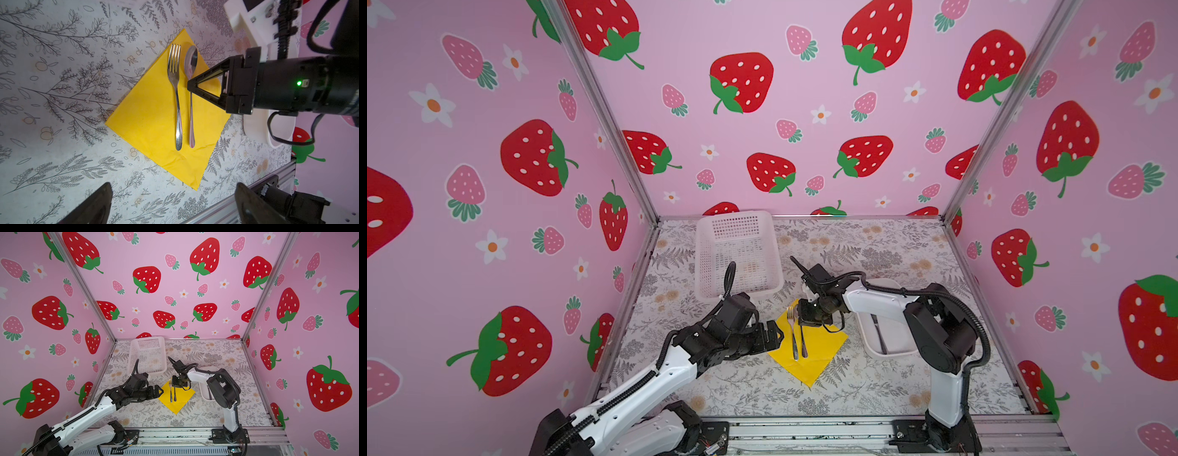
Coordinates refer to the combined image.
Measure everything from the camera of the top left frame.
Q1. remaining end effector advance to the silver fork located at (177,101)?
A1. 141 mm ahead.

